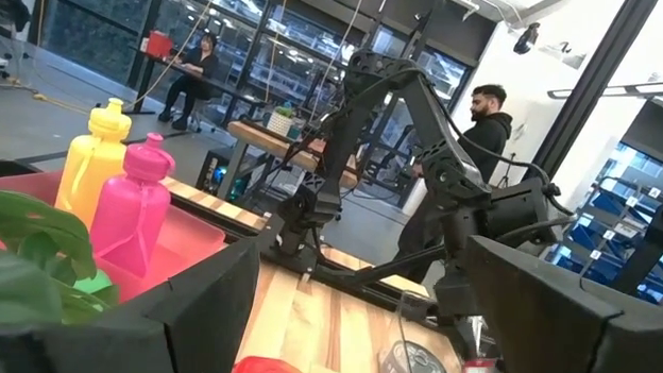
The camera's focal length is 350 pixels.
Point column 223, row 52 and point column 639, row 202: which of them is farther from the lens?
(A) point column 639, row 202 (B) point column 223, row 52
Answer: B
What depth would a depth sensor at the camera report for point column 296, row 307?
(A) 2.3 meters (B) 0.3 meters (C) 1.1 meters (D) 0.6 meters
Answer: D
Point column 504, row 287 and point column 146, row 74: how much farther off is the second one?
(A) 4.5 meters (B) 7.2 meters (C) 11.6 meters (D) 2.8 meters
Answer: A
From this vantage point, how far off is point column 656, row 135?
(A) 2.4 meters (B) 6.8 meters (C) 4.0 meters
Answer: C
